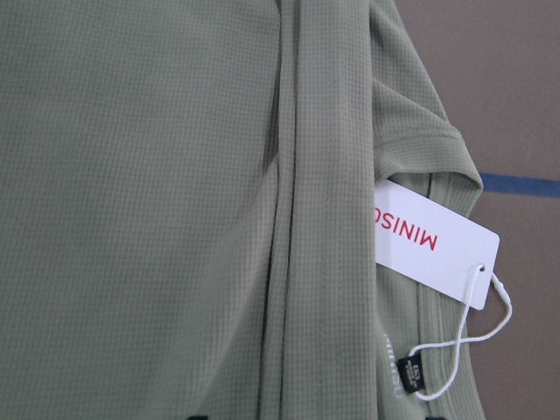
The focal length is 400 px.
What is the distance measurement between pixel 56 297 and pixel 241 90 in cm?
11.9

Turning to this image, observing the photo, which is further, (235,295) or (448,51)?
(448,51)

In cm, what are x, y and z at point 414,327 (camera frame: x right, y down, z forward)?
(6.0, 5.4, 18.2)

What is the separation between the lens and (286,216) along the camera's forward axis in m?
0.18

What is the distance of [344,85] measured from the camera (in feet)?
0.60

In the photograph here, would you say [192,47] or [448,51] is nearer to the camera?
[192,47]

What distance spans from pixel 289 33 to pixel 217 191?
88 mm

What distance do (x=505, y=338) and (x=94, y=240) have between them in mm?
193

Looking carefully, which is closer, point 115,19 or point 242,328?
point 242,328

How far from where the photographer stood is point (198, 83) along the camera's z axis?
0.19 m

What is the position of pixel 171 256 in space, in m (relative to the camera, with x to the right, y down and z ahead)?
(-0.044, 0.019, 0.163)

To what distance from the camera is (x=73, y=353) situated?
0.15 meters

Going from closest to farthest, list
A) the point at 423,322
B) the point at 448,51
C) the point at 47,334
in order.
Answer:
the point at 47,334 → the point at 423,322 → the point at 448,51

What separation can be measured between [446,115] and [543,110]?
6.6 cm

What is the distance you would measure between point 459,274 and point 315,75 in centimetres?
11.6

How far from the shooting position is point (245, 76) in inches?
7.76

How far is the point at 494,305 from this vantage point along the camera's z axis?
200mm

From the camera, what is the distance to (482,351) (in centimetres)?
19.2

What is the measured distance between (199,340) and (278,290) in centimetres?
3.7

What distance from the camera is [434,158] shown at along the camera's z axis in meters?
0.20

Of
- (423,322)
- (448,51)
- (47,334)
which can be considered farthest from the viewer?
(448,51)

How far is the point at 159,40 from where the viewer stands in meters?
0.19

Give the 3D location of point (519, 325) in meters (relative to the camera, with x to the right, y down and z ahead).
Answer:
(0.118, 0.058, 0.200)
